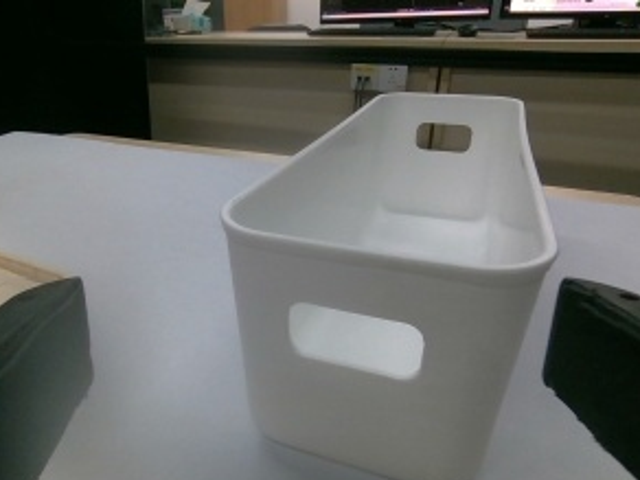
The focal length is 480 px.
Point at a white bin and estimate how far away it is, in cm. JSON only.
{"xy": [391, 235], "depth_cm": 35.4}
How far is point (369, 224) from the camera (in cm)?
36.5
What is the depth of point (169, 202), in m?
0.429
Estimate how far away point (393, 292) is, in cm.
12.8
